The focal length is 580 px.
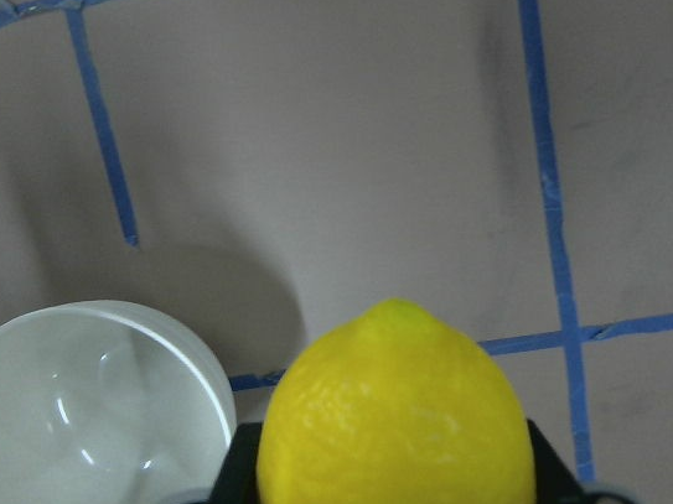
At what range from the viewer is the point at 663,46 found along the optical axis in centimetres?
29.3

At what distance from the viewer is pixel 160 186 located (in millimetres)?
336

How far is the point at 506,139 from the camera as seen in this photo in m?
0.31

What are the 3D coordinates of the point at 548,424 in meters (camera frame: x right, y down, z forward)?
(0.128, 0.104, 0.349)

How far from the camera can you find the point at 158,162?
1.091 feet

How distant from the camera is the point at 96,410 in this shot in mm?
373

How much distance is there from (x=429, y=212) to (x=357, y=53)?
95mm

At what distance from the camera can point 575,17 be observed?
0.29 metres

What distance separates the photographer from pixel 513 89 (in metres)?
0.30

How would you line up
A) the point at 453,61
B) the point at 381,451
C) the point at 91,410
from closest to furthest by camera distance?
1. the point at 381,451
2. the point at 453,61
3. the point at 91,410

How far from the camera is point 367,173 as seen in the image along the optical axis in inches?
12.72

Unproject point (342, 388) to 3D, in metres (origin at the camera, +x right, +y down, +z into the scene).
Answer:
(0.001, 0.028, 0.119)

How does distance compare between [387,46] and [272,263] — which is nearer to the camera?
[387,46]

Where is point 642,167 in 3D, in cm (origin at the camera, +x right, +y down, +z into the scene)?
(16.5, -4.6, 30.9)

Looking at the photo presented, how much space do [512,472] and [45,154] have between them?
31.9 centimetres

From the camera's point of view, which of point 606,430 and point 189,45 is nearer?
point 189,45

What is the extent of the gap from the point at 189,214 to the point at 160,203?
18 mm

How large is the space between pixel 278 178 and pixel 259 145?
0.070ft

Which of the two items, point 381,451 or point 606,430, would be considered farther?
point 606,430

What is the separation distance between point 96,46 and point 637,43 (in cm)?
29.1

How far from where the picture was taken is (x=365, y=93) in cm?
31.3

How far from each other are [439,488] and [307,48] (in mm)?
256

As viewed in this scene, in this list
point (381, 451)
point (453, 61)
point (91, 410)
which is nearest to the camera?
point (381, 451)
